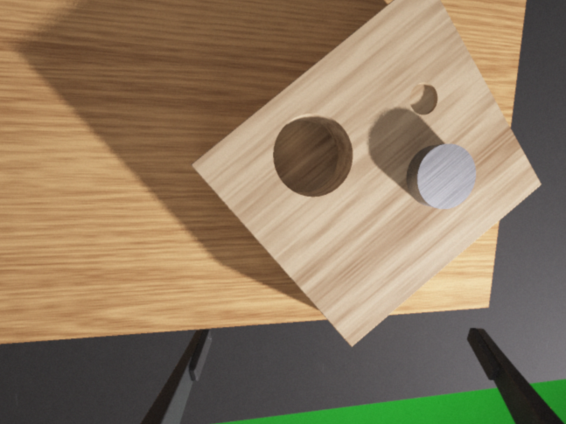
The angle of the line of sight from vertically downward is 11°.
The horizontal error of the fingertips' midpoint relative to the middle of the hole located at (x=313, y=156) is 6.9 cm.
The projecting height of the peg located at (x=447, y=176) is 1.2 cm.
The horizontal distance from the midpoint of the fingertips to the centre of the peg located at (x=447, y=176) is 9.3 cm.
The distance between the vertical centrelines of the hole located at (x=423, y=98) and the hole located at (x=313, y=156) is 6.8 cm.
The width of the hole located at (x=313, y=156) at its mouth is 4.3 cm.
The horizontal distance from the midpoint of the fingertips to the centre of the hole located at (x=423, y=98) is 11.8 cm.
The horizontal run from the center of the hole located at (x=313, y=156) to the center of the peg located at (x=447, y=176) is 7.1 cm.
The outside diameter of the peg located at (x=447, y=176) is 3.4 cm.
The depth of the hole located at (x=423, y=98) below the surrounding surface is 0.4 cm.
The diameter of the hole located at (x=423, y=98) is 1.7 cm.
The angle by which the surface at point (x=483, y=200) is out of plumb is 90°.
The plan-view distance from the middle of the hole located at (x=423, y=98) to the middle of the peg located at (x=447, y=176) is 4.2 cm.
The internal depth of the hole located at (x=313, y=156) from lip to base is 2.9 cm.
